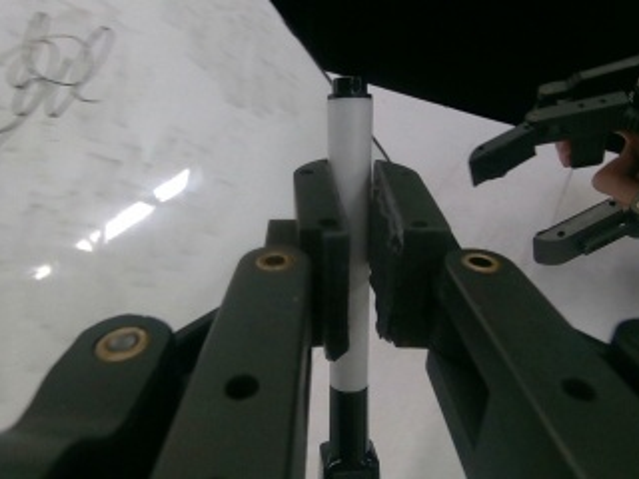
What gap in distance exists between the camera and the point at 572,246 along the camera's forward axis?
211 millimetres

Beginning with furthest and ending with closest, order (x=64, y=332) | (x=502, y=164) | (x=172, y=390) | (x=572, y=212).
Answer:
(x=572, y=212) > (x=502, y=164) > (x=64, y=332) > (x=172, y=390)

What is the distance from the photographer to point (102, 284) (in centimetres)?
18.6

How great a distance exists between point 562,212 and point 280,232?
0.342 meters

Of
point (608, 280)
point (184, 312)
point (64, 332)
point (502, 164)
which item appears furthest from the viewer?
point (608, 280)

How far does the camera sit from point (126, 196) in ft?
0.667

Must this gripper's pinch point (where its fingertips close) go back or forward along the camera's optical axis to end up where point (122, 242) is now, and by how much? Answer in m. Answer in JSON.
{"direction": "forward", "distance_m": 0.089}

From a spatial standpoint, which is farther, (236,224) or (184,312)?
(236,224)

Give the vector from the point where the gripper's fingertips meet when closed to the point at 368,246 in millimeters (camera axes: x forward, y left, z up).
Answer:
(6, -7, -6)

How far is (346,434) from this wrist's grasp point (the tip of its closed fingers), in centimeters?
6.2

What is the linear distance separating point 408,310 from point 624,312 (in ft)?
0.920

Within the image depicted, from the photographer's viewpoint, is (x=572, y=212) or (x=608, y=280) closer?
(x=608, y=280)

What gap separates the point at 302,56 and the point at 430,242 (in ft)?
0.843

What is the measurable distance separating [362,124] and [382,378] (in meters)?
0.178

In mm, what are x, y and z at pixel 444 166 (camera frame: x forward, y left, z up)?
(404, -117, 68)

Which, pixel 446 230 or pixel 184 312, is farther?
pixel 184 312

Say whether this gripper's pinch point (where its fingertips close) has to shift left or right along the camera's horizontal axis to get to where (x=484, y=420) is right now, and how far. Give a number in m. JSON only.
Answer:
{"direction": "right", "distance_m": 0.019}

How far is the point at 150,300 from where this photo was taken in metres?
0.195

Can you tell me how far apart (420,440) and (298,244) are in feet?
0.582

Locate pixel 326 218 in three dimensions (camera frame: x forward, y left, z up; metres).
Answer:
(0.089, -0.001, 0.004)

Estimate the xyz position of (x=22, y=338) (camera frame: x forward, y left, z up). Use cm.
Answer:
(16.4, 11.3, -3.8)

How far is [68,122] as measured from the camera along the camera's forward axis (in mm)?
199

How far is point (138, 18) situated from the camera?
0.777 ft

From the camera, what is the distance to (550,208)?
1.196 feet

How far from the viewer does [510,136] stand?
0.258 m

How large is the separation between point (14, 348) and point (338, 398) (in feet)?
0.412

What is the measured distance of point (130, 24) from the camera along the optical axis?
0.233 metres
